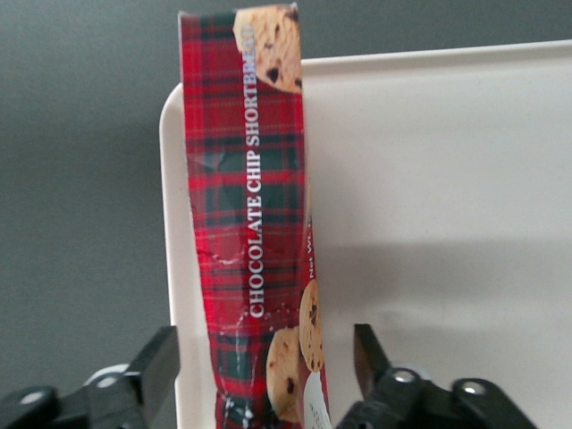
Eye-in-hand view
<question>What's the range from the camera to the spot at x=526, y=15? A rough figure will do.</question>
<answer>around 20 centimeters</answer>
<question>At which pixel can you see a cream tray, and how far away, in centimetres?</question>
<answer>x=447, y=179, 19 centimeters</answer>
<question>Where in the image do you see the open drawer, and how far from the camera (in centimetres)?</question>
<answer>The camera can't see the open drawer from here.</answer>
